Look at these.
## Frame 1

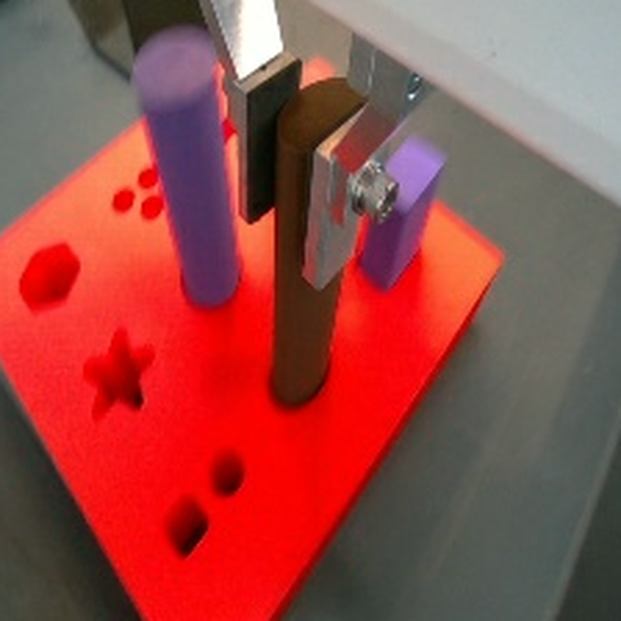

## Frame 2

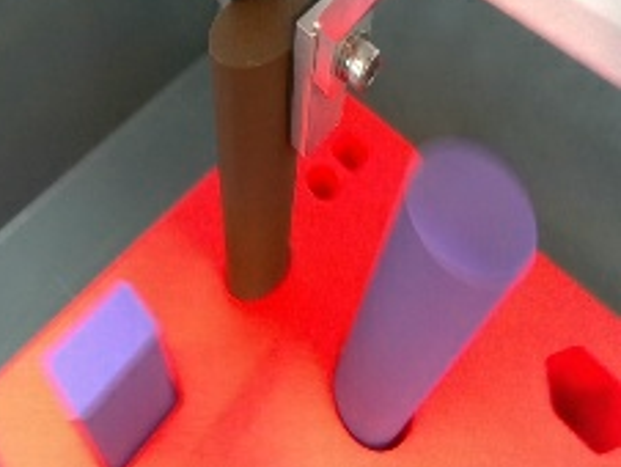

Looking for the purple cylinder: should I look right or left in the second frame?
Right.
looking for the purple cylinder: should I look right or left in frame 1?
Left.
